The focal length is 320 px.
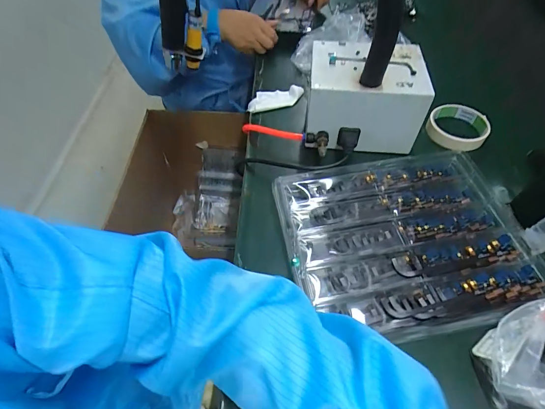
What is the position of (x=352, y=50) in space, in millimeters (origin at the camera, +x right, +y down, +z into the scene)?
(115, -221, 466)

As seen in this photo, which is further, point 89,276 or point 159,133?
point 159,133

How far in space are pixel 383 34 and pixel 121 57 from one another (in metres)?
0.584

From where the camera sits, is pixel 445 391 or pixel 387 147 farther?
pixel 387 147

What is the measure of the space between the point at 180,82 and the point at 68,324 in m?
0.727

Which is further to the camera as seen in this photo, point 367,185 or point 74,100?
point 74,100

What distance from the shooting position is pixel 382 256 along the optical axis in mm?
374

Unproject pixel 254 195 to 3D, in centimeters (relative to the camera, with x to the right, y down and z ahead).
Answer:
(-2.5, -1.3, 45.5)

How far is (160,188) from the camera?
113.3 cm

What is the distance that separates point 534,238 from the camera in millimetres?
379

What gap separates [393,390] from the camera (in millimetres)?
226

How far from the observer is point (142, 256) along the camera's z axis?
0.238 m

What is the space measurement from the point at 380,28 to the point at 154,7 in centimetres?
48.7

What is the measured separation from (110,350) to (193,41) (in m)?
0.391

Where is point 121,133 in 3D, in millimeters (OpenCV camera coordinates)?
(-450, -212, 967)

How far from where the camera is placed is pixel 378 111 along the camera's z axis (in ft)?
1.427

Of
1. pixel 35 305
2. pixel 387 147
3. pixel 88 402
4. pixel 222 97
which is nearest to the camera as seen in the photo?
pixel 35 305

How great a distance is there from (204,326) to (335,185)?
284 millimetres

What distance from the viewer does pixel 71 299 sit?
19.2cm

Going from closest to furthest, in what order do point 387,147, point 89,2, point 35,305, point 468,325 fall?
point 35,305, point 468,325, point 387,147, point 89,2

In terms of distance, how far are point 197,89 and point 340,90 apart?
0.533 metres

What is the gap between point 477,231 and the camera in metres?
0.391

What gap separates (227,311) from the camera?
0.780 feet
